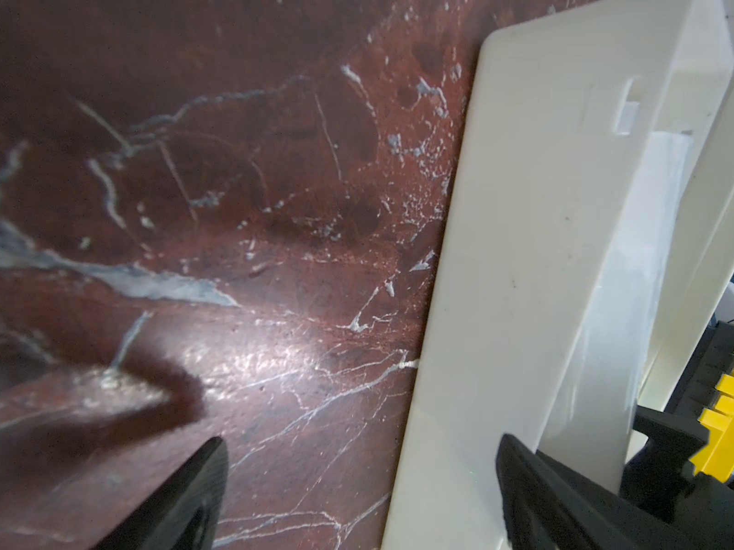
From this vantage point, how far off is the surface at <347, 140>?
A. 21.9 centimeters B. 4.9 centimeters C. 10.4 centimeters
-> C.
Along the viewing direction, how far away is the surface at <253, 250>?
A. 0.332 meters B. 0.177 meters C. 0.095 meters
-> C.
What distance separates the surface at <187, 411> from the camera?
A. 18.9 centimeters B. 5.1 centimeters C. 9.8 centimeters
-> C.
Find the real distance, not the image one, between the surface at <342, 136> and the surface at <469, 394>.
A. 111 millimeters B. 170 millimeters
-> A.
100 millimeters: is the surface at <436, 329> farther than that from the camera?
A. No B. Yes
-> B.
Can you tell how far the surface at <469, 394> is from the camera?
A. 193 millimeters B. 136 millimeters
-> B.
